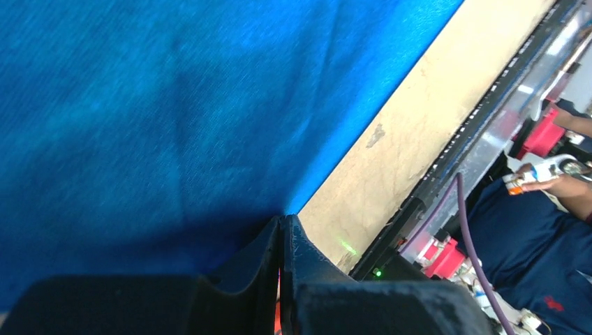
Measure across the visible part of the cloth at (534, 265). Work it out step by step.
True span ≈ 35.7 cm
Edge pixels: (509, 303), (570, 215)
Apparent span = √((570 - 509)² + (303 - 215)²) = 107 px
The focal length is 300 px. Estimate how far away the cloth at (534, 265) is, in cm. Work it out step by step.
Depth = focal length × true span / apparent span = 300 × 35.7 / 107 = 100.1 cm
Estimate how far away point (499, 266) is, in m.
0.994
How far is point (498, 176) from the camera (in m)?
1.069
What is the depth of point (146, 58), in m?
0.065
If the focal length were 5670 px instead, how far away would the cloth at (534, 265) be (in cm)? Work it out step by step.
Depth = focal length × true span / apparent span = 5670 × 35.7 / 107 = 1891.8 cm
